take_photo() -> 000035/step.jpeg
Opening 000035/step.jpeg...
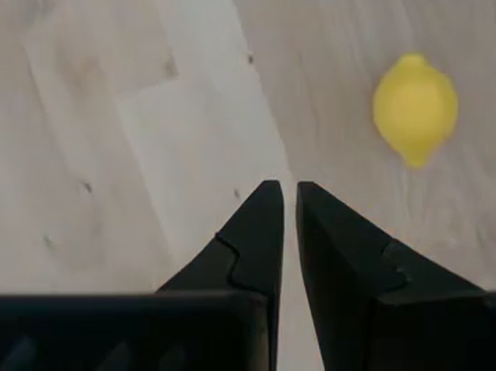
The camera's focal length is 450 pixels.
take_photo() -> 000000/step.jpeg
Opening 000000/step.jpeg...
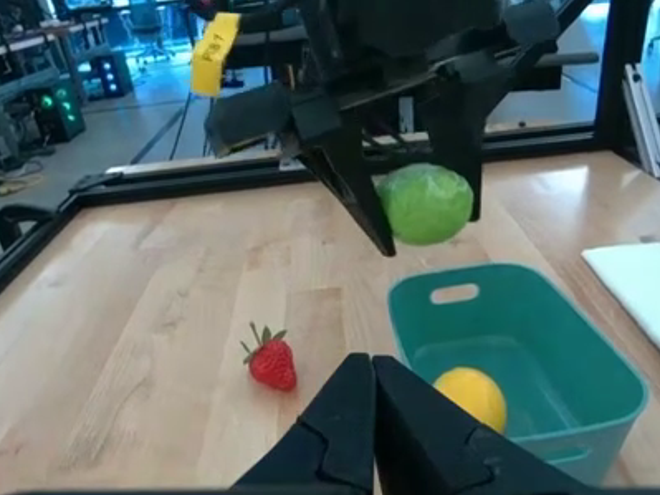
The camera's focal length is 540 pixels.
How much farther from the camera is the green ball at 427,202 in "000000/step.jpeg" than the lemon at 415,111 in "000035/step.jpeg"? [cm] 4.0 centimetres
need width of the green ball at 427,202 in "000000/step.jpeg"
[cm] around 4.5 centimetres
